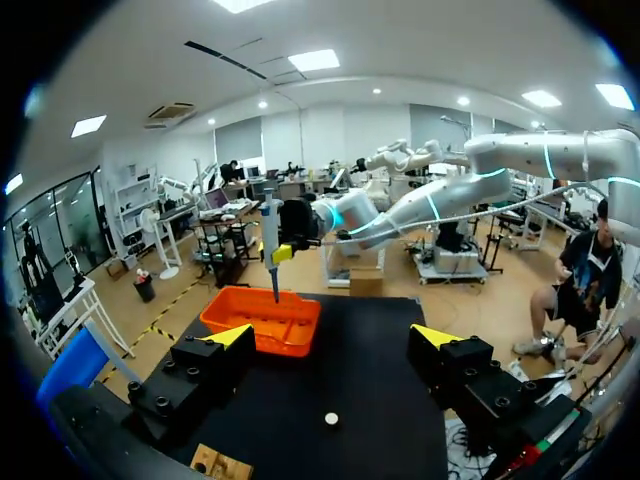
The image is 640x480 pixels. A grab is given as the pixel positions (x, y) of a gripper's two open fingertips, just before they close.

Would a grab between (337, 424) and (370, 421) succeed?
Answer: No

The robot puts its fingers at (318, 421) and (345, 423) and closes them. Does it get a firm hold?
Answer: Yes

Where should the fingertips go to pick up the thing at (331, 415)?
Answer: [[320, 422], [343, 419]]

